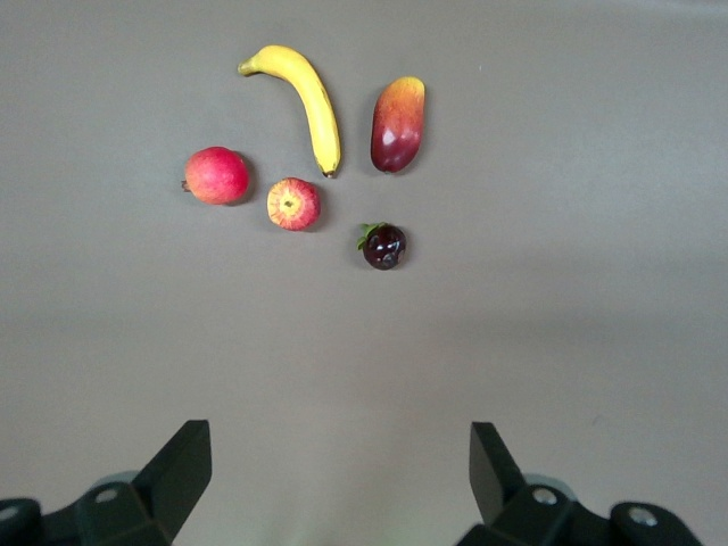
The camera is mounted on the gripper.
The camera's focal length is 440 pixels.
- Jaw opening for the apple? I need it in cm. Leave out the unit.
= 6.5
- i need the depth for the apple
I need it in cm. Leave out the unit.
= 55.9
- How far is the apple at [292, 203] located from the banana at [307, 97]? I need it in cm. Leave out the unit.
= 13.8
